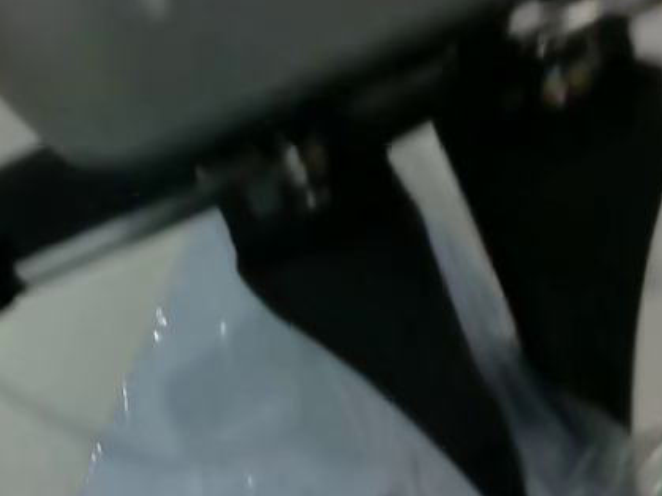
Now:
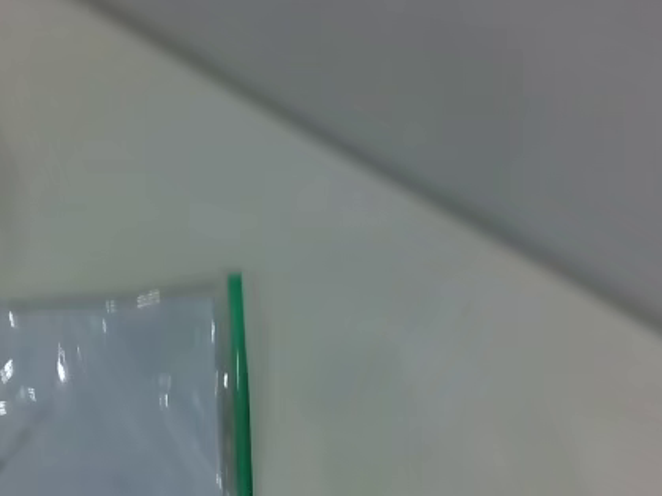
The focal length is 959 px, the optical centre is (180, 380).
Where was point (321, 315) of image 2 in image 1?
out of view
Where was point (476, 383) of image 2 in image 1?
out of view
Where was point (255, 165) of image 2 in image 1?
out of view
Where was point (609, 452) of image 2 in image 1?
out of view
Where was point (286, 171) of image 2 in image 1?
out of view
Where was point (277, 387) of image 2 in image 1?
out of view
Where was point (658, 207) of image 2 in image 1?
out of view
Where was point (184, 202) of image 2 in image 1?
out of view
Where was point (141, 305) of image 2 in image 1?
out of view
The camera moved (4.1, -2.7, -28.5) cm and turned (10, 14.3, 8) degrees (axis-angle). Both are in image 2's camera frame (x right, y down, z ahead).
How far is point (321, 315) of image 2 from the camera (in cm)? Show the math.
Same point in image 1: out of view, so can't triangulate
Estimated depth: about 62.8 cm
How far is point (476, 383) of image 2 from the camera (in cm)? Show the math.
Same point in image 1: out of view, so can't triangulate
Estimated depth: about 61.0 cm
